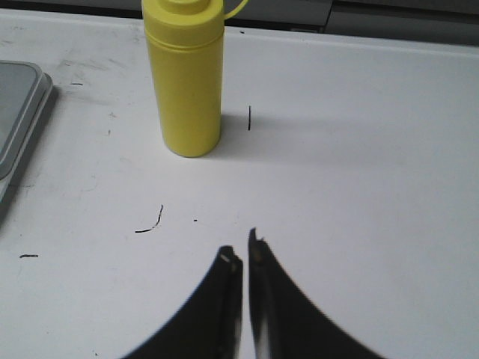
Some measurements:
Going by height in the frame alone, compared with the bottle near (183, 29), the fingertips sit lower.
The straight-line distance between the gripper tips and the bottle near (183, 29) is 8.0 inches.
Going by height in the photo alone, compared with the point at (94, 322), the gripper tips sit higher.
